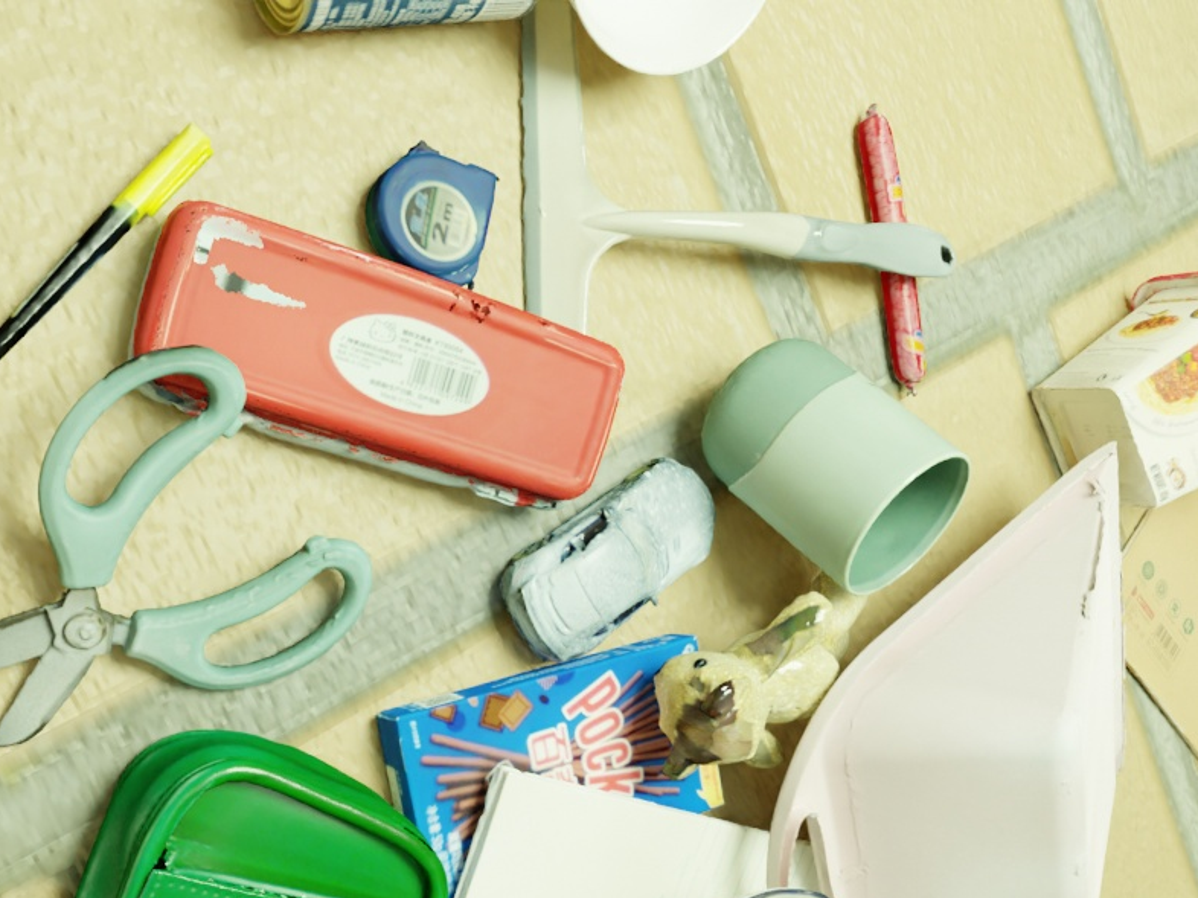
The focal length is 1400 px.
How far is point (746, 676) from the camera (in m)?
0.627
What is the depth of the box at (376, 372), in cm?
58.5
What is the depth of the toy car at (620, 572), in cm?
64.9
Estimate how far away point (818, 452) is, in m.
0.628
